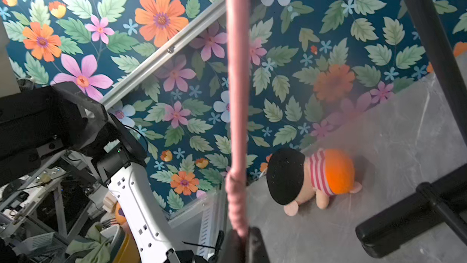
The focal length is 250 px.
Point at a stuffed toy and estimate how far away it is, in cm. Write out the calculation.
Position in the image: (301, 177)
Endpoints: (268, 186), (353, 167)
Apparent size = √((353 - 268)² + (186 - 167)²) = 87 px
Physical size ≈ 16.8 cm
Depth = focal length · physical size / apparent size = 250 · 16.8 / 87 = 48.3 cm
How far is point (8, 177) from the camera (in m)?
0.224
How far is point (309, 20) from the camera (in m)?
0.592
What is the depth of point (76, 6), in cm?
57.6
